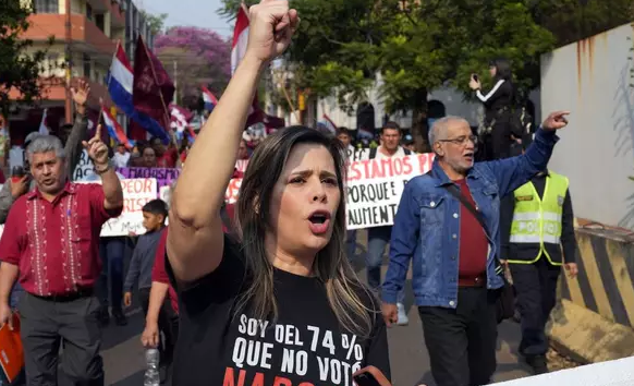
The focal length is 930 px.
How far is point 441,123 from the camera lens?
18.9ft

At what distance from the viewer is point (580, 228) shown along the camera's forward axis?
876 cm

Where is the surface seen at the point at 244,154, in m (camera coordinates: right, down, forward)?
(-1.27, -0.68, 16.34)

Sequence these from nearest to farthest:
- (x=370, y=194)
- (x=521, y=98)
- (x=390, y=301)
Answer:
(x=390, y=301), (x=370, y=194), (x=521, y=98)

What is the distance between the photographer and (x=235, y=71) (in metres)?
2.28

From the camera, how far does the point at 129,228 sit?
11.5m

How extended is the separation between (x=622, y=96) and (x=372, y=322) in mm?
8527

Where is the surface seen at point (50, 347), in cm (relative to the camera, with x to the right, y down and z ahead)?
(-166, 96, 582)

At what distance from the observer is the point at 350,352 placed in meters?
2.63

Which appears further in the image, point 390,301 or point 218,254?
point 390,301

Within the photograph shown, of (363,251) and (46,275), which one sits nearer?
(46,275)

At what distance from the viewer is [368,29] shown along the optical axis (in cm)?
2430

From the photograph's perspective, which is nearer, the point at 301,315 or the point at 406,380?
the point at 301,315

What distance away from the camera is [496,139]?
10.8 meters

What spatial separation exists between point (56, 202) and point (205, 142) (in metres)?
3.84

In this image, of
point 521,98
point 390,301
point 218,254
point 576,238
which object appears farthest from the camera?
point 521,98

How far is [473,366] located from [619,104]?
603 centimetres

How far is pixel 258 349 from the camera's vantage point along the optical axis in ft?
8.25

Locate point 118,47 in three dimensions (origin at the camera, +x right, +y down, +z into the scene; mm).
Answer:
(-2818, -2062, 13182)

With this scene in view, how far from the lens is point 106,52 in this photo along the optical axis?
57.3 m

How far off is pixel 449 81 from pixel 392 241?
57.4 feet

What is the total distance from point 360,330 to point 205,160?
79 centimetres

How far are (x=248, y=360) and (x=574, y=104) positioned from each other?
34.2 ft
